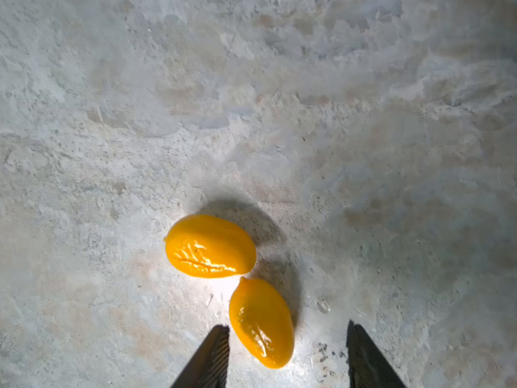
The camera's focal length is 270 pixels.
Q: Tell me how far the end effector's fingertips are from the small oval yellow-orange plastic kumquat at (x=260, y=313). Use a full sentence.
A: The gap from the gripper tips to the small oval yellow-orange plastic kumquat at (x=260, y=313) is around 18mm.
